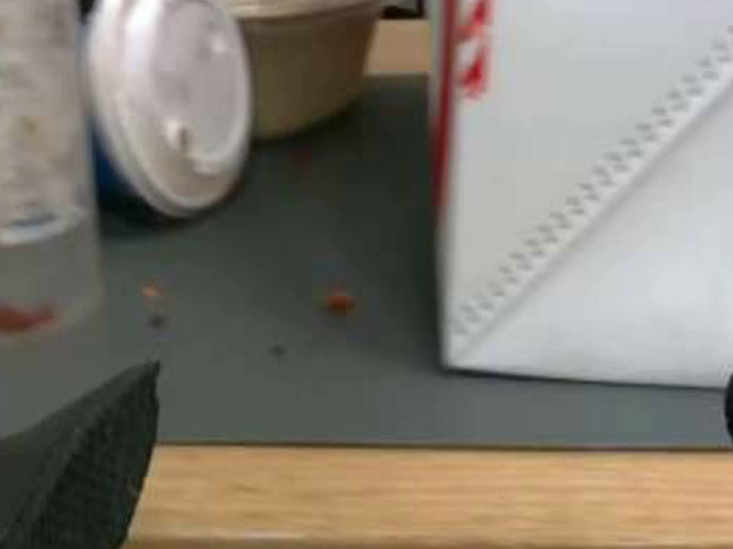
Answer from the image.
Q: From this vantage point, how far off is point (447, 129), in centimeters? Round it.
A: ~21cm
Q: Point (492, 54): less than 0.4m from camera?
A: yep
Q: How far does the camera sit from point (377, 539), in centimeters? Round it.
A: ~19cm
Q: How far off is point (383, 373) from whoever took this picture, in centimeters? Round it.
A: ~25cm
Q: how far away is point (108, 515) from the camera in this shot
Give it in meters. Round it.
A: ~0.10m
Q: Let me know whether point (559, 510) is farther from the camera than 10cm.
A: yep
